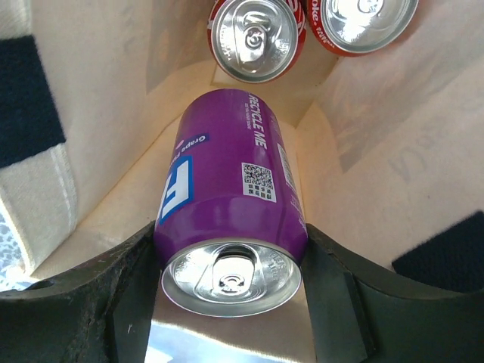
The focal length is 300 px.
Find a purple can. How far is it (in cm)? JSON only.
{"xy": [231, 234], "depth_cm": 9.8}
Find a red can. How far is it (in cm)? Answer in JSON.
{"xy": [255, 35], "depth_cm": 18.4}
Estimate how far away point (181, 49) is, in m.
0.216
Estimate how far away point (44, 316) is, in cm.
5.1
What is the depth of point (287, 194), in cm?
11.9
